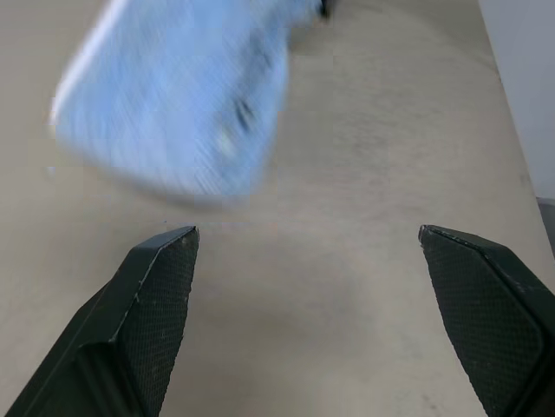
How far back is the spot at pixel 18,334 relative to the spot at pixel 425,229, as seen by the camera, in cm?
3.8
does the spot at pixel 475,215 sit closer to the lens than the spot at pixel 165,294 does
no
Answer this for the image: the spot at pixel 315,400 closer to the camera than the spot at pixel 293,295?
yes
distance camera the spot at pixel 29,309
[cm]
14.6
What is the Euclidean distance between the spot at pixel 475,215 and the spot at pixel 165,294, in cm?
16.9
